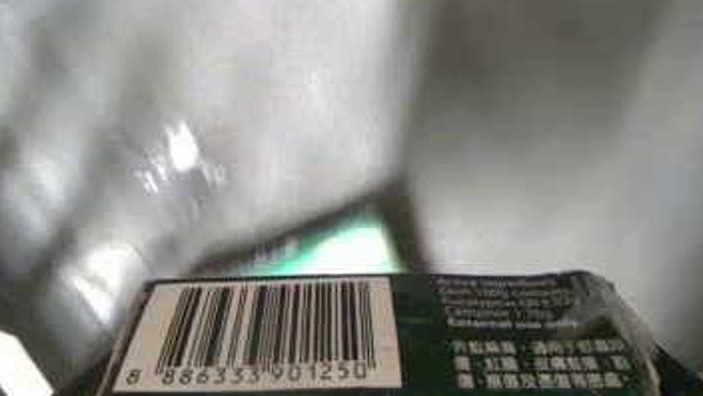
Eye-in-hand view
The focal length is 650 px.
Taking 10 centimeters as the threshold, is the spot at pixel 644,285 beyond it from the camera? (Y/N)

Y

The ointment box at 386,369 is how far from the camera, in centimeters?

7.2

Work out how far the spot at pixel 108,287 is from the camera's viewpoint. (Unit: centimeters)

20.9

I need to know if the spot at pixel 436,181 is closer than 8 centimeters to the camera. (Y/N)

N

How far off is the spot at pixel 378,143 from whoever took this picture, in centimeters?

19.7

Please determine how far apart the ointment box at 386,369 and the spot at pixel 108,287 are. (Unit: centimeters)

15.9

